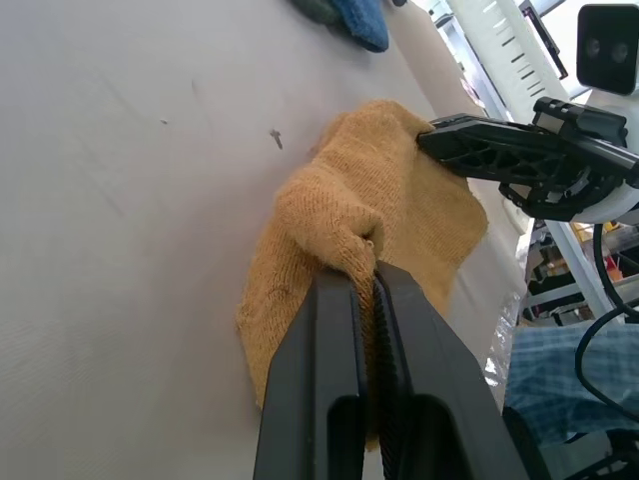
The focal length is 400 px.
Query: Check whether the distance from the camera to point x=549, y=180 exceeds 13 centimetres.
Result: yes
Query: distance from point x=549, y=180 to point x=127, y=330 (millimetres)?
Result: 207 millimetres
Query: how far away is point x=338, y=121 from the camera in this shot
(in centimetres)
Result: 19.2 centimetres
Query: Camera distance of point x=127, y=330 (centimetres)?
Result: 9.4 centimetres
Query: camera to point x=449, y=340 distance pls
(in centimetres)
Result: 6.8 centimetres
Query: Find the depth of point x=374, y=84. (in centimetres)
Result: 29.6 centimetres
